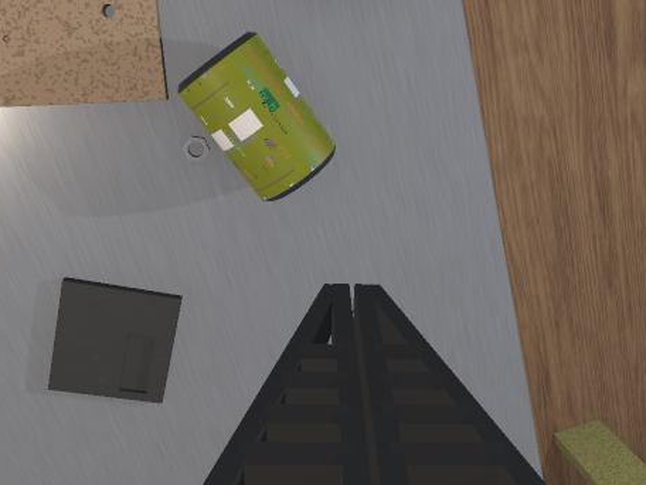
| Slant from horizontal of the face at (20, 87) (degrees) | 0 |
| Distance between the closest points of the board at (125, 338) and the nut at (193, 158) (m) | 0.123 |
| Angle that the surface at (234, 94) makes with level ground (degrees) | 4 |
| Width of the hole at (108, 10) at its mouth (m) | 0.010 |
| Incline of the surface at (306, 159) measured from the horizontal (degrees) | 18 |
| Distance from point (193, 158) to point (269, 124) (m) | 0.093 |
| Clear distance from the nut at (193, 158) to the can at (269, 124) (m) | 0.016 |
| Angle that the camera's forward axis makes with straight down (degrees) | 19 |
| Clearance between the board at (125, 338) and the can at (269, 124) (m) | 0.121 |
